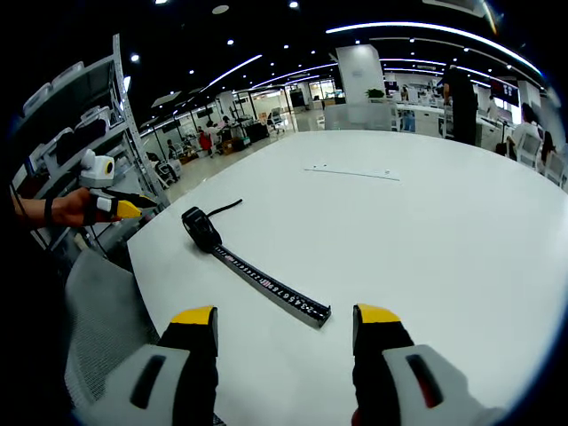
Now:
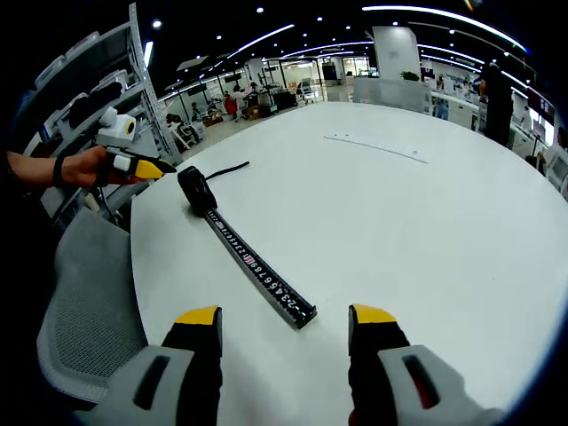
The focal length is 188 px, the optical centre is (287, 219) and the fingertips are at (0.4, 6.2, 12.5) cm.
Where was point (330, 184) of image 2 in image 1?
[318, 213]
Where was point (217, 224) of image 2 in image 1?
[227, 257]
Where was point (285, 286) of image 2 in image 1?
[301, 297]
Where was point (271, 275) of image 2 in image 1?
[287, 292]
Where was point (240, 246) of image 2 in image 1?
[254, 273]
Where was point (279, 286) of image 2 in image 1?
[296, 298]
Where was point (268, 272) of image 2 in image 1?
[284, 289]
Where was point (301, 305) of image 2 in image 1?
[318, 308]
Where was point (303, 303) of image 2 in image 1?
[319, 307]
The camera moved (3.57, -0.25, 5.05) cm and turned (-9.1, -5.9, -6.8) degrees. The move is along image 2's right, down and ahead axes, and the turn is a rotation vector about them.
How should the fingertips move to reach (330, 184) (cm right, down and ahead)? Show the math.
In image 1: (318, 213)
Lens distortion: too large to triangulate
Depth ≈ 33.4 cm
Right of the camera ≈ 7.9 cm
Down from the camera ≈ -6.4 cm
Offset = (right, down, depth) − fingertips = (7.9, -6.4, 33.4) − (0.4, 6.2, 12.5) = (7.5, -12.6, 20.9) cm
Between the fingers? no
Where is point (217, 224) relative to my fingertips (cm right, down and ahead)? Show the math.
In image 1: (227, 257)
Lens distortion: small
With the camera's turn undone = (227, 257) rotated by (9.1, 5.9, 6.8) degrees = (246, 220)
Parallax in x = 246 − 217 = 29 px
Pixels from centre = 246 − 287 = -41 px
Depth = (focal length × move right − pixels from centre × move ahead) ÷ parallax = (188 × 3.57 − (-41) × 5.05) ÷ 29 = (671.16 − (-207.05)) ÷ 29 = 878.21 ÷ 29 = 30.3 cm
Right of the camera ≈ -11.7 cm
Down from the camera ≈ 0.8 cm
Offset = (right, down, depth) − fingertips = (-11.7, 0.8, 30.3) − (0.4, 6.2, 12.5) = (-12.1, -5.4, 17.8) cm
Between the fingers? no
